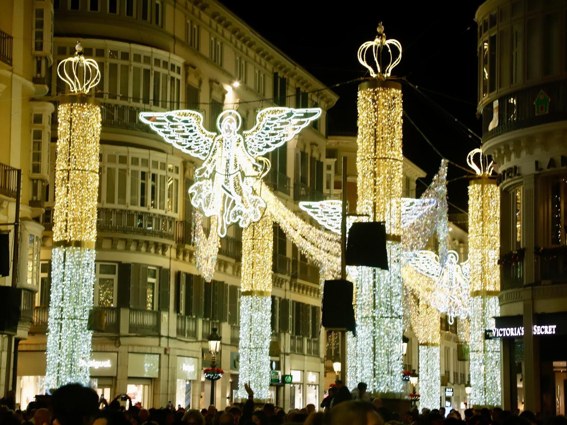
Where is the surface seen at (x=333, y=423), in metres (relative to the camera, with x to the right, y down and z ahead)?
(0.28, 1.21, 6.78)

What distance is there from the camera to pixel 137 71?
43.1m

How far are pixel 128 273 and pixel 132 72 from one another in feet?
23.9

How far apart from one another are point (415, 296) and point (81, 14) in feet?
100

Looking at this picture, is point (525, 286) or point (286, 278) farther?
point (286, 278)

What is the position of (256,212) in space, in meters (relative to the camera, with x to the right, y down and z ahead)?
(-0.76, 0.01, 32.75)

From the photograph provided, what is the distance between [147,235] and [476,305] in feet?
48.6

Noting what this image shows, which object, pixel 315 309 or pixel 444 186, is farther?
pixel 315 309

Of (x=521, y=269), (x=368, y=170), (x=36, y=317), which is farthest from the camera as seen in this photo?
(x=36, y=317)

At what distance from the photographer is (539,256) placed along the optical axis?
27.5 m

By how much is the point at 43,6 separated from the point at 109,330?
39.7ft

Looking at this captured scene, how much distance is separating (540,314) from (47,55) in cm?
1677

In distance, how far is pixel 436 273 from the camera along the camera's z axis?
49.4 m

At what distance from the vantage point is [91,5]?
4304 centimetres

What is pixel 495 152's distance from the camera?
29761 mm

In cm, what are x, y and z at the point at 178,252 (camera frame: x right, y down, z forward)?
(-397, 151, 4481)

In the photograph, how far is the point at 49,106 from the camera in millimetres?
36446

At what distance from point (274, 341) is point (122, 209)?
925 centimetres

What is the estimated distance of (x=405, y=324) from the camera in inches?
2173

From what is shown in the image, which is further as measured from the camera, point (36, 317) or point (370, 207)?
point (36, 317)

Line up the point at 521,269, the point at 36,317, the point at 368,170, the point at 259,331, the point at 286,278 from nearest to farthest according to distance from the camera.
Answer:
the point at 368,170
the point at 521,269
the point at 259,331
the point at 36,317
the point at 286,278

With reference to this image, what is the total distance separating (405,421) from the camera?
1969 centimetres

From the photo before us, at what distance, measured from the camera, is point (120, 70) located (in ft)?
140
